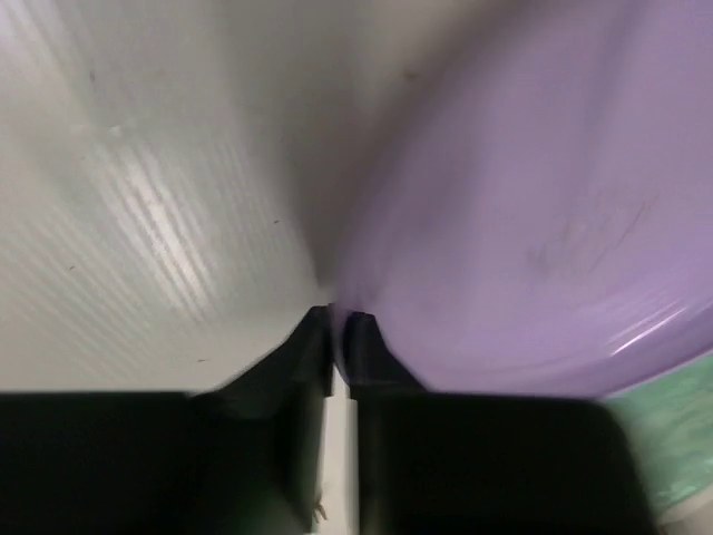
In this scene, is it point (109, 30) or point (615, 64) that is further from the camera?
point (615, 64)

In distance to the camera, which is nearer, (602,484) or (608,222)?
(602,484)

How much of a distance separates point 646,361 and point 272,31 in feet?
0.752

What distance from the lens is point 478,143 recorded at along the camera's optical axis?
4.83 inches

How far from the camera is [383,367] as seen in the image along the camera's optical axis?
9.5 cm

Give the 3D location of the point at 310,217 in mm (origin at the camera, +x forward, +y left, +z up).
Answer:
(130, 14, 16)

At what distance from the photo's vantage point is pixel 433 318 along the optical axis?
170mm

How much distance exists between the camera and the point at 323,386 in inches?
4.45

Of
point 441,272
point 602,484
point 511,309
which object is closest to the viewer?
point 602,484

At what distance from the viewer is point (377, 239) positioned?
0.459ft

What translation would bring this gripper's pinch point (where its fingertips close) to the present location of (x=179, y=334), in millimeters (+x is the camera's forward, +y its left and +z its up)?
(5, 56, -6)

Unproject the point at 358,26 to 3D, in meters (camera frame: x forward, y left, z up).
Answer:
(0.095, 0.000, 0.054)

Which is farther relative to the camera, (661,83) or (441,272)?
(441,272)

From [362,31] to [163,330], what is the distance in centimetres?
11.4

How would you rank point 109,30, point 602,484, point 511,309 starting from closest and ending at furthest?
point 602,484 → point 109,30 → point 511,309

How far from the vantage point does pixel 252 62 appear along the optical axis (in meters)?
0.096

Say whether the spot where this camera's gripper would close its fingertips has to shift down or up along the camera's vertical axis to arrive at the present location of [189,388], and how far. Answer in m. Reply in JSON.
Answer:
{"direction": "down", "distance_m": 0.031}

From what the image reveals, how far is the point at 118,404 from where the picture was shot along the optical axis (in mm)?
34

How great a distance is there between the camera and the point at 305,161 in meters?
0.116

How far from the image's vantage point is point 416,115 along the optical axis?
0.114 meters

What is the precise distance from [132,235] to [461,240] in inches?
3.96

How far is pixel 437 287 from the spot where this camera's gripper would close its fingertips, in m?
0.038

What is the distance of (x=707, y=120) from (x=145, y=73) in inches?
6.18

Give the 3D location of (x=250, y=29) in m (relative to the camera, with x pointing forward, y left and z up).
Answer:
(0.092, 0.022, 0.051)

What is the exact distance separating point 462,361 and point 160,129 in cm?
15.1

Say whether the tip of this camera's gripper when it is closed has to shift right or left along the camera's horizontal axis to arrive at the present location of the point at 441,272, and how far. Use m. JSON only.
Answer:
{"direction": "right", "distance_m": 0.036}

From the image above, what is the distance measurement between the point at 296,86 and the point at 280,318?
0.276 feet
